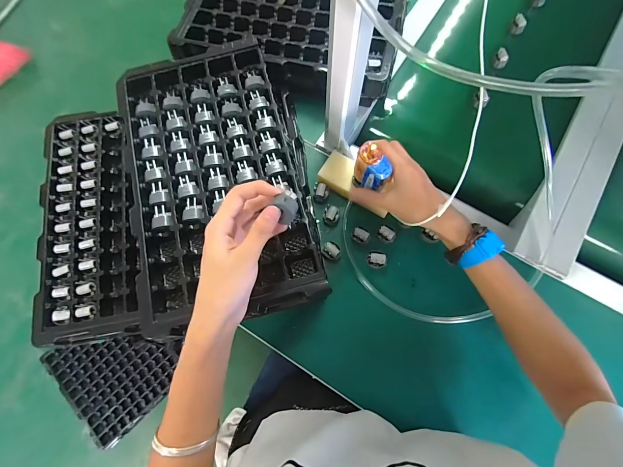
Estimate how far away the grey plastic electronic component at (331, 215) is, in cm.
45.4
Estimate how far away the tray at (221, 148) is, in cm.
37.9
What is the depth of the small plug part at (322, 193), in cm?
46.9
